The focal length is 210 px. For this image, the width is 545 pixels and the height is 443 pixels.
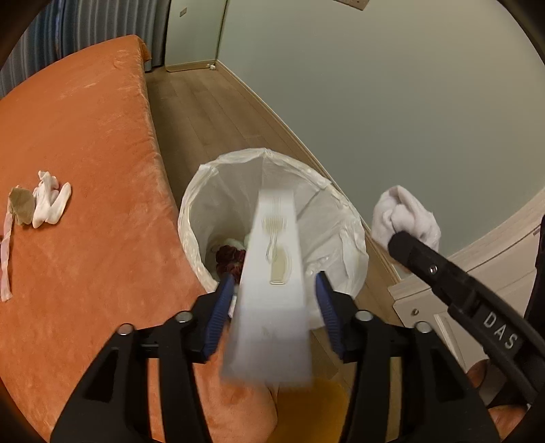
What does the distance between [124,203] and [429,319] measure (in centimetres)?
113.4

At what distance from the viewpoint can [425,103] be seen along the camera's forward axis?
0.517 m

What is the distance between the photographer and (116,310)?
17.1 centimetres

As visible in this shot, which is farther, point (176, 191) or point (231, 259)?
point (176, 191)

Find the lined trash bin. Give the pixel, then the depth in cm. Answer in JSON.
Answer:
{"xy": [218, 191], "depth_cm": 30.1}

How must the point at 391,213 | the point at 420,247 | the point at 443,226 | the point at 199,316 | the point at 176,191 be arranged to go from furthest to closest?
the point at 176,191 → the point at 443,226 → the point at 391,213 → the point at 420,247 → the point at 199,316

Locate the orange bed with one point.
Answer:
(85,136)

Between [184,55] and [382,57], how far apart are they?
167.3 centimetres

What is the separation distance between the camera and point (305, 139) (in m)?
1.089

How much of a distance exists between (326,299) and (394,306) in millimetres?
1039

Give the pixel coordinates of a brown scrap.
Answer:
(21, 204)

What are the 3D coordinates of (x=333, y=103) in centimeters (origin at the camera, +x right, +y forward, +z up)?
(28.4, 84.9, 55.5)

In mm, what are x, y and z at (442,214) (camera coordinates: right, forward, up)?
(655, 618, 25)

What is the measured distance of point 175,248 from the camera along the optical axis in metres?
0.240

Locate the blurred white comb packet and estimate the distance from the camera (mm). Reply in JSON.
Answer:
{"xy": [273, 296], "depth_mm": 120}

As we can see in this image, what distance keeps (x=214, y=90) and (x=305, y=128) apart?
80.3cm

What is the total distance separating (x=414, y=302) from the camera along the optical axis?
762 millimetres

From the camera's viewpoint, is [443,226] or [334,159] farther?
[334,159]

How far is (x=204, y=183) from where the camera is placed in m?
0.254

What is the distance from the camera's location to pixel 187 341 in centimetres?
6.3

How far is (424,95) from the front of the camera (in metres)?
0.504
